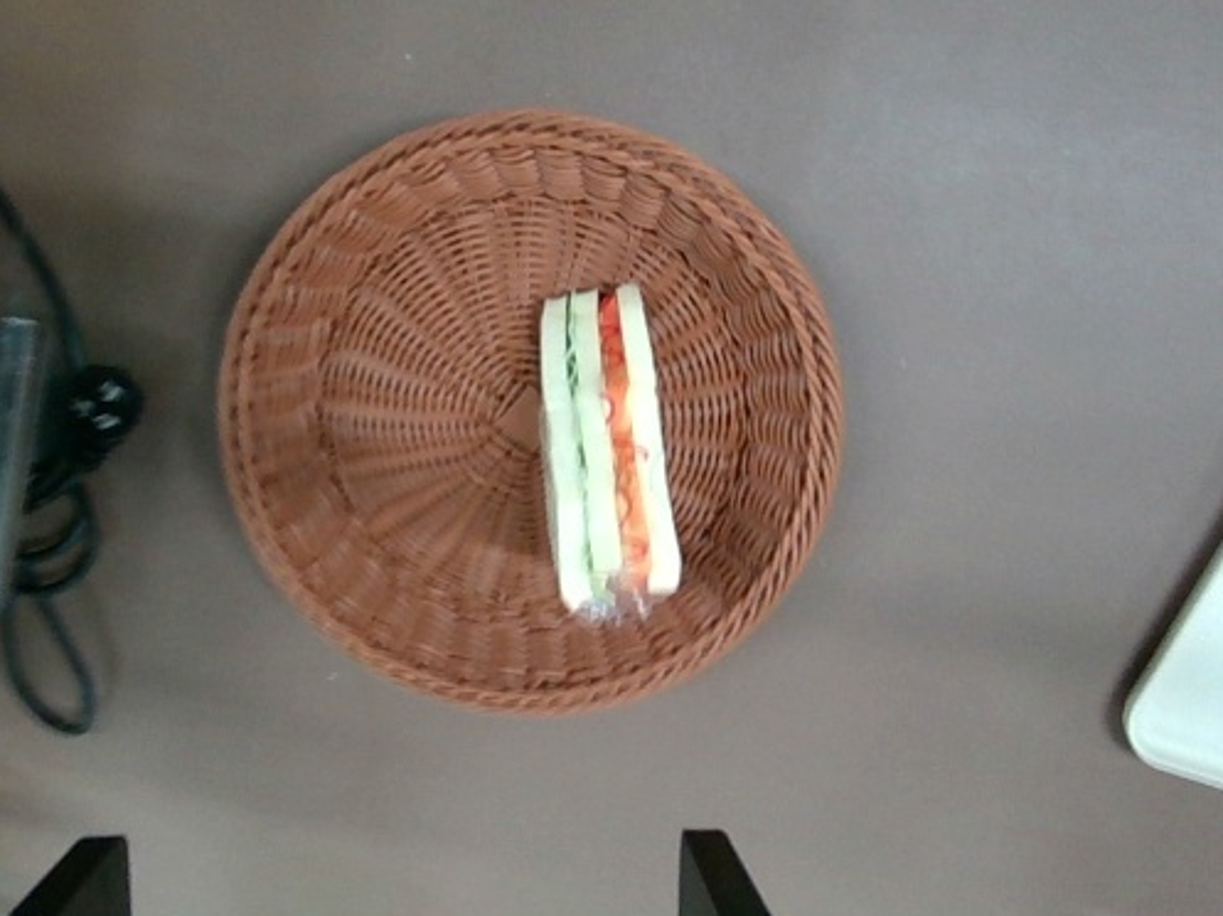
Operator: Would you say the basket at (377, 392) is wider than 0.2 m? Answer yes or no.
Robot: Yes
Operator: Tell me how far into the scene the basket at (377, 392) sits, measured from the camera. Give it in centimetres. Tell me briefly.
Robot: From the lens, the basket at (377, 392) is about 48.4 cm away.
